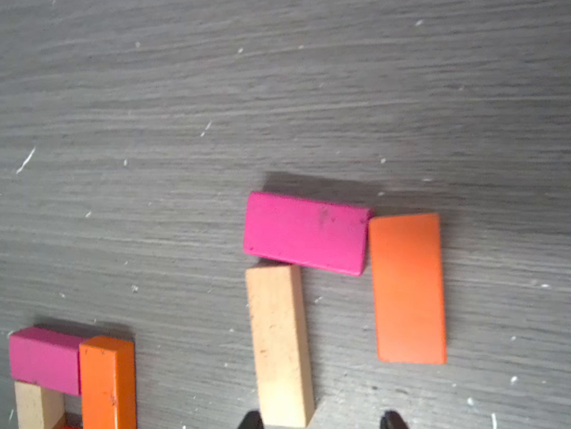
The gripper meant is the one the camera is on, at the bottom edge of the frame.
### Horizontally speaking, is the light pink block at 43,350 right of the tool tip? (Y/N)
N.

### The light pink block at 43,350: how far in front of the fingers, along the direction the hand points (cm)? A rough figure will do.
Looking down the gripper's axis, the fingertips are behind the light pink block at 43,350 by 10 centimetres.

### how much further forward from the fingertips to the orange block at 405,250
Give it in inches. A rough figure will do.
Counting only the direction the gripper points, the orange block at 405,250 is ahead of the jaw tips by 3 inches.

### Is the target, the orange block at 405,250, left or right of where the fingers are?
To line up with the orange block at 405,250, the gripper must shift right.

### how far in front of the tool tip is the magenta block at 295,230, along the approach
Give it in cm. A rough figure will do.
The magenta block at 295,230 lies ahead of the gripper tips, along the gripper axis, by 8 centimetres.

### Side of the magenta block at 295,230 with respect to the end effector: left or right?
To grasp the magenta block at 295,230, the jaws have to slide left.

